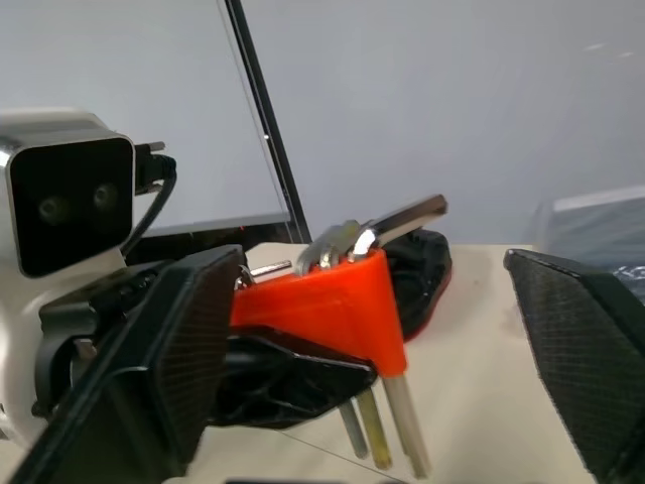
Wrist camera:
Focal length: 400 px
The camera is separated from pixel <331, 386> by 9.7 cm.
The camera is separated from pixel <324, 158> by 89.7 cm.
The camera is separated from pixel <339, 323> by 9.6 cm.
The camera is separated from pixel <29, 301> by 12.1 cm.
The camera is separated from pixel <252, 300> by 10.6 cm.
